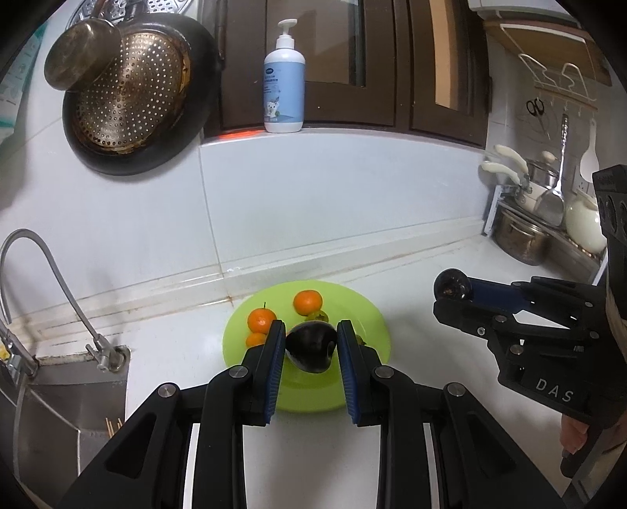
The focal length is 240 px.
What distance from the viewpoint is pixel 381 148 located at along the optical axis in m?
0.356

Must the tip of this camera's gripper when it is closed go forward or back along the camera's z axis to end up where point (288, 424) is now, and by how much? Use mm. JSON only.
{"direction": "forward", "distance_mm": 84}

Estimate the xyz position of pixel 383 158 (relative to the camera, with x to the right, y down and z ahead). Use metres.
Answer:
(0.123, -0.182, 0.368)

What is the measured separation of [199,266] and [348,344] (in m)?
0.317

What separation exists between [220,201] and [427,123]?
46.8 cm

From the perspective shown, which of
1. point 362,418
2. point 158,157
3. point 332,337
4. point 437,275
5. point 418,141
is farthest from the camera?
point 437,275

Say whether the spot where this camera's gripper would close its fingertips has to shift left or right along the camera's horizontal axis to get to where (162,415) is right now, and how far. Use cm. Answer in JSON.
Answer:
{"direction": "left", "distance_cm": 4.4}

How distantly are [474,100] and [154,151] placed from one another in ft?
2.444

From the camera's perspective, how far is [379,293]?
0.395 metres

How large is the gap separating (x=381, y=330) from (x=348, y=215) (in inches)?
8.00

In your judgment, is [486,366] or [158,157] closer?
[158,157]

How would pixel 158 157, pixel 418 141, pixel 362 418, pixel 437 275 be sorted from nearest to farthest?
1. pixel 362 418
2. pixel 158 157
3. pixel 418 141
4. pixel 437 275

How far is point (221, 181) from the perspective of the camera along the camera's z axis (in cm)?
29.6

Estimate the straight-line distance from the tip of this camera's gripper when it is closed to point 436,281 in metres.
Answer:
0.089

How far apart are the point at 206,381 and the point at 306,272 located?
0.242 metres

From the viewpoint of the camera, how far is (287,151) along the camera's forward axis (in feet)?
1.009

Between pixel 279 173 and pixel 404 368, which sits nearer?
pixel 404 368

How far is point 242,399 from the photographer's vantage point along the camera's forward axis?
0.068 m

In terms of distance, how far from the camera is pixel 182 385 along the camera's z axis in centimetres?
24.4

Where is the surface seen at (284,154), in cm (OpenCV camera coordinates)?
(-3.6, -15.6, 30.9)

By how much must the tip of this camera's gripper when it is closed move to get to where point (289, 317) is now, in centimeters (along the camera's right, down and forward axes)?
(-3.1, 3.9, 21.0)

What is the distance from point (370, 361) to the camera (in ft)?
0.281

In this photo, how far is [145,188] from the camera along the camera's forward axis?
10.01 inches

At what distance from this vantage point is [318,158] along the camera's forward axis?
33.0 centimetres

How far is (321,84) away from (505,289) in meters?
0.397

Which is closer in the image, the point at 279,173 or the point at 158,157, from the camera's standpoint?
the point at 158,157

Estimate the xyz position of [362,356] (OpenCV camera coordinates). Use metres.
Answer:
(0.020, 0.036, 0.088)
